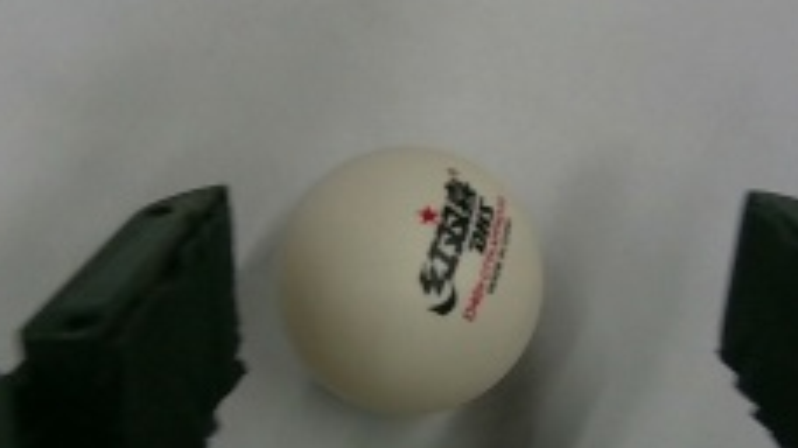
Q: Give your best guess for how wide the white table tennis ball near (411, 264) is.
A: 3.5 centimeters
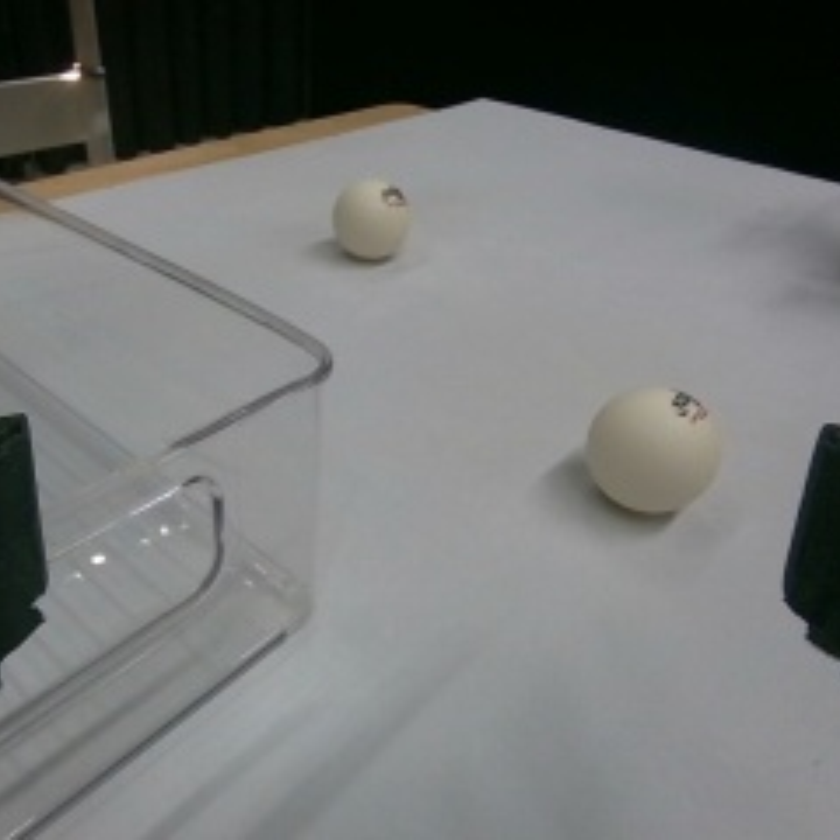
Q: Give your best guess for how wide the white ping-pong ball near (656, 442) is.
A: 3.8 centimeters
